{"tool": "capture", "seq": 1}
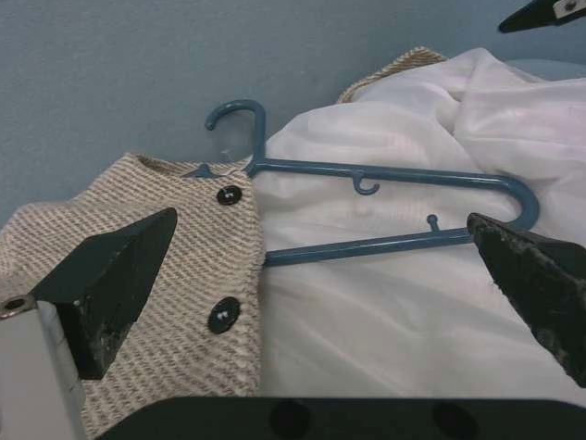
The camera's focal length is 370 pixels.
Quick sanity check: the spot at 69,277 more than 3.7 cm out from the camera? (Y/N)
Y
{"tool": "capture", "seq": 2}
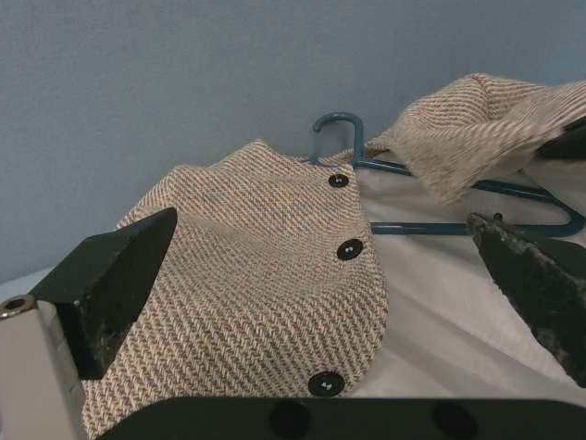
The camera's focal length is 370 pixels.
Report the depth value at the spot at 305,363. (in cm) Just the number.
17.6
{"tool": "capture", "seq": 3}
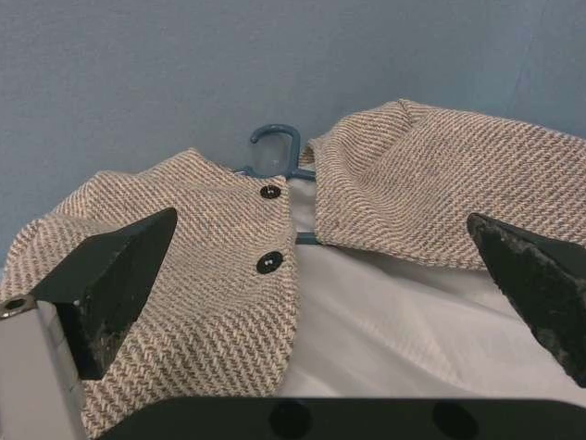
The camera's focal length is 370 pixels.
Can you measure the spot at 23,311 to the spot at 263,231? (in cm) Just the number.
20.2
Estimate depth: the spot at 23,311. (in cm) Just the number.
7.2
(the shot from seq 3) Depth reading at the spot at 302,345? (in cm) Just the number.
21.2
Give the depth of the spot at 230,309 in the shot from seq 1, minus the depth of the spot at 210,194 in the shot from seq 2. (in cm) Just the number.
-14.2
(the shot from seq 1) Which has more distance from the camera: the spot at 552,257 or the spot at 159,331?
spot at 159,331
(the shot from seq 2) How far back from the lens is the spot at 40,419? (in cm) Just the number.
5.9
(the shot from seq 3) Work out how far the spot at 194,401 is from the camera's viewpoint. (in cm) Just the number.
5.4
